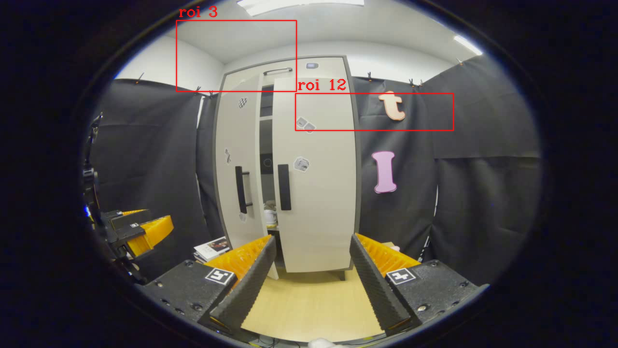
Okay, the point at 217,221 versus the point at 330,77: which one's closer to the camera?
point at 330,77
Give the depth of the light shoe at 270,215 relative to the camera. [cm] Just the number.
52.1
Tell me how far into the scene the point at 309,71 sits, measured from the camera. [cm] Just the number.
45.6
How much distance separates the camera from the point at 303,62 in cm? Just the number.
45.3
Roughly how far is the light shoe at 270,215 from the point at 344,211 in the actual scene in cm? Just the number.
25.6
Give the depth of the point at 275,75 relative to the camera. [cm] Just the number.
47.1
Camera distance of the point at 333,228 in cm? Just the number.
46.8
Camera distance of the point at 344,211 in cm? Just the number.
46.7
